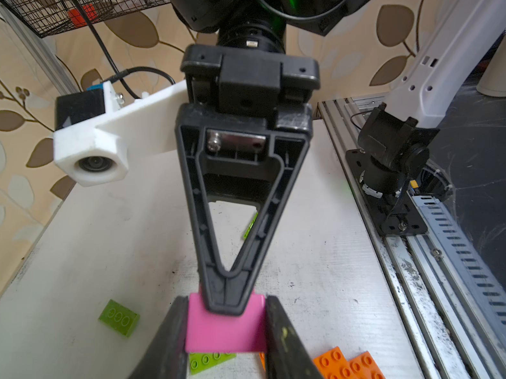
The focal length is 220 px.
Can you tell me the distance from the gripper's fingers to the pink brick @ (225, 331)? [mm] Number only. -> 13
